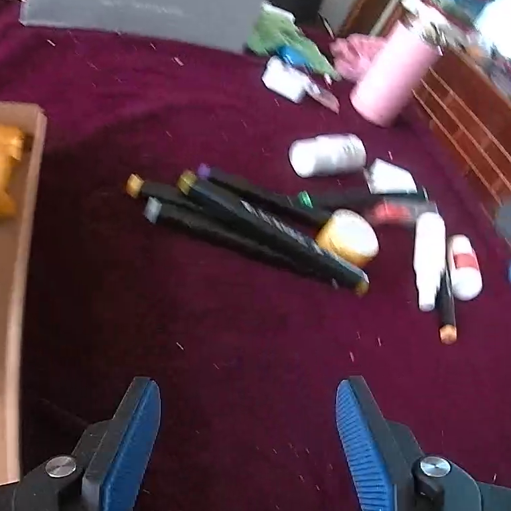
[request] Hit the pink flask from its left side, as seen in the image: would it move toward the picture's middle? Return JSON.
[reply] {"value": "no"}
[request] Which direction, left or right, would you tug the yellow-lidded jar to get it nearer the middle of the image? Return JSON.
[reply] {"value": "left"}
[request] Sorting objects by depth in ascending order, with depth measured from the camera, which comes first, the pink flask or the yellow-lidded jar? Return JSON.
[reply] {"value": "the yellow-lidded jar"}
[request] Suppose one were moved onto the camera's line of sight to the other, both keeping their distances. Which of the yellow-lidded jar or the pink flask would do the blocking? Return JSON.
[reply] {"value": "the yellow-lidded jar"}
